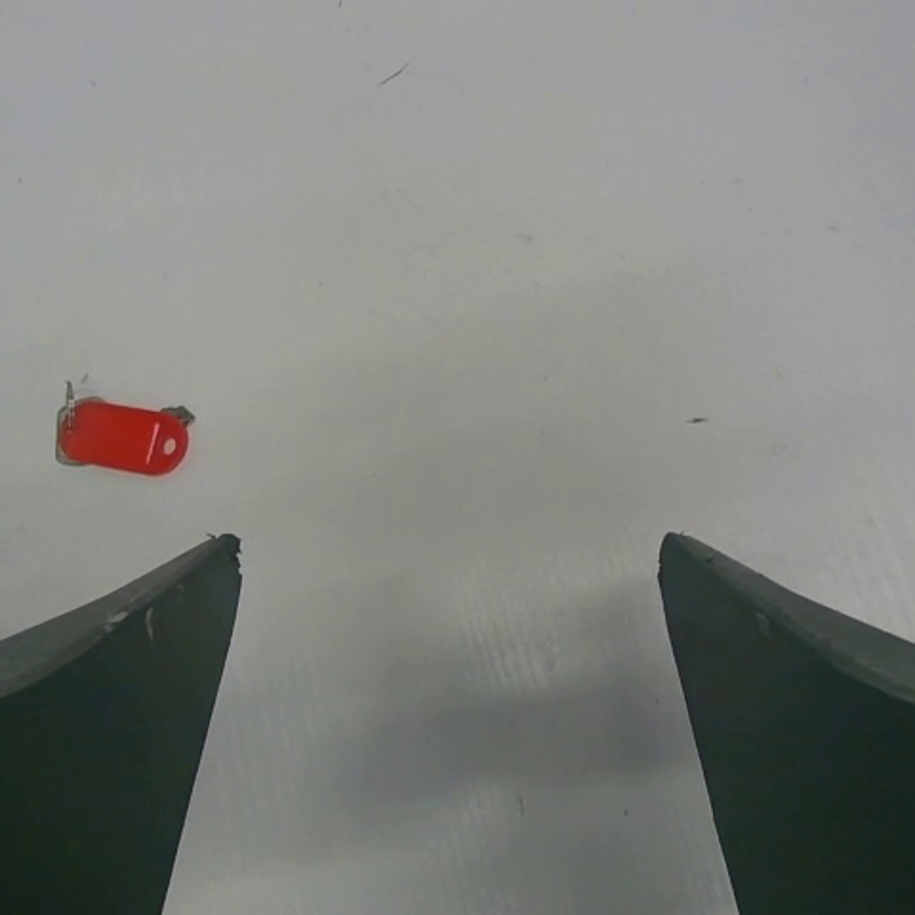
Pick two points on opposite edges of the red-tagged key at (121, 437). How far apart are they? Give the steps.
Actual size ~ 2.1 cm
Opposite edges: (115, 468), (128, 406)
Apparent size = sqrt((128 - 115)**2 + (468 - 406)**2) = 63 px
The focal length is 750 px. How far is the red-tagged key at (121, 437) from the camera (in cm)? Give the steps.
Depth = focal length * actual size / apparent size = 750 * 2.1 / 63 = 25.0 cm
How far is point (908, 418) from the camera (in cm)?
20.7
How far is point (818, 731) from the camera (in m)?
0.086
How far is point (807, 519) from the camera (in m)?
0.205
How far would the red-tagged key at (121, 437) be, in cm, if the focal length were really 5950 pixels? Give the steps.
Depth = focal length * actual size / apparent size = 5950 * 2.1 / 63 = 198.3 cm
